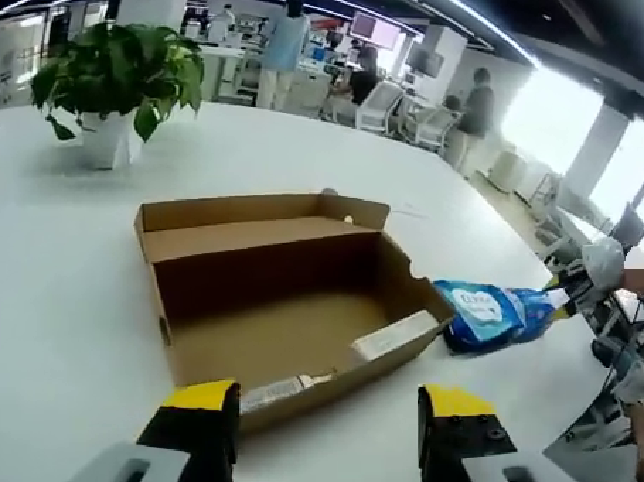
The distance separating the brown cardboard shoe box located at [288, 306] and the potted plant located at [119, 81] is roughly 17 inches.
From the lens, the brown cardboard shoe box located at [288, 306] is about 14 inches away.
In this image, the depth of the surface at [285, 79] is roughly 97 inches.
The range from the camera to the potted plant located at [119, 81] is 13 inches.
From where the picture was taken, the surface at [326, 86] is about 107 inches away.
